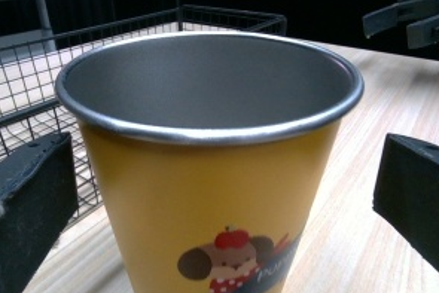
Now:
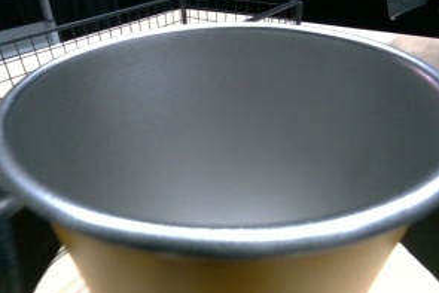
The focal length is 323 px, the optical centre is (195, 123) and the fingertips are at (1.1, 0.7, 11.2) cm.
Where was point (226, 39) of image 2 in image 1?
[213, 43]
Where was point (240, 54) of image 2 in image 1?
[224, 55]
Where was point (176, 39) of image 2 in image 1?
[175, 42]
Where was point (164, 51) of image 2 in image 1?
[166, 50]
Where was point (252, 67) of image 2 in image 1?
[233, 65]
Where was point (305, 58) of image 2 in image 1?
[272, 58]
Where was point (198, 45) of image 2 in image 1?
[192, 47]
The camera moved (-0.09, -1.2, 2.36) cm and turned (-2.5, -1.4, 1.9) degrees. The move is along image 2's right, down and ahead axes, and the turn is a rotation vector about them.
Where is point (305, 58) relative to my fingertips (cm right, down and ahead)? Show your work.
In image 1: (272, 58)
Lens distortion: small
With the camera's turn undone = (272, 58) rotated by (2.5, 1.4, -1.9) degrees = (279, 40)
Shift in x = 279 - 305 = -26 px
Pixels from centre = 279 - 195 = 84 px
Depth = (focal length × move right - pixels from centre × move ahead) / shift = (323 × (-0.09) - 84 × 2.36) / (-26) = (-29.07 - 198.24) / (-26) = -227.31 / (-26) = 8.7 cm
Right of the camera = (x - centre x) × depth / focal length = (305 - 195) × 8.7 / 323 = 3.0 cm
Down from the camera = (y - centre y) × depth / focal length = (58 - 123) × 8.7 / 323 = -1.8 cm
From the fingertips = (right, down, depth) - fingertips = (3.0, -1.8, 8.7) - (1.1, 0.7, 11.2) = (1.9, -2.5, -2.5) cm
Between the fingers? no
